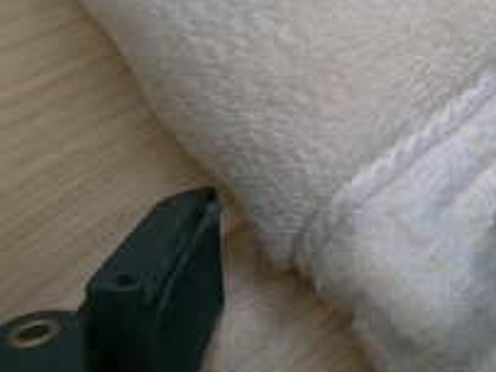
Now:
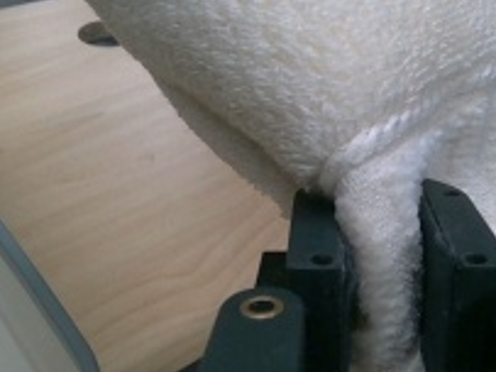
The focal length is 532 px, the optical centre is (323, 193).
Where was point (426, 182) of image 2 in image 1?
moved
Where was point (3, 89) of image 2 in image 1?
out of view
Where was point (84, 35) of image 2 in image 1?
out of view
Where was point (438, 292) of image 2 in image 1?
on the gripper
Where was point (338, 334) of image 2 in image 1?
on the gripper
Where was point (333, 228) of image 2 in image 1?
on the gripper
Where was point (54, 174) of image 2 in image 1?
out of view
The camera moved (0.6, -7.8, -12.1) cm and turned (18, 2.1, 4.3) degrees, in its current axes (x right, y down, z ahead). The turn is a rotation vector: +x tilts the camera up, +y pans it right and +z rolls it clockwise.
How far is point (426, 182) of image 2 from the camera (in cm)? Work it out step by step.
In image 1: it moved, so can't triangulate
Depth ≈ 10.4 cm
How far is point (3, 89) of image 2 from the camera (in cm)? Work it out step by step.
In image 1: out of view, so can't triangulate
Depth ≈ 39.2 cm
